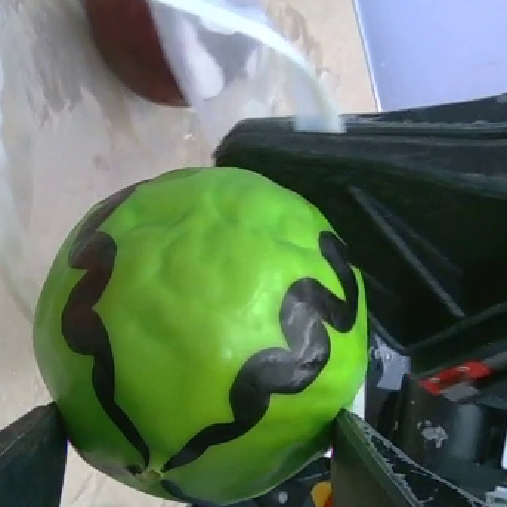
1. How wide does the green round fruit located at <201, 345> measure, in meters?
0.07m
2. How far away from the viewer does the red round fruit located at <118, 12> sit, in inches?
12in
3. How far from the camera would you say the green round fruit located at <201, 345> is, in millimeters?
120mm
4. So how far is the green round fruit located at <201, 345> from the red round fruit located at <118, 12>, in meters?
0.26m
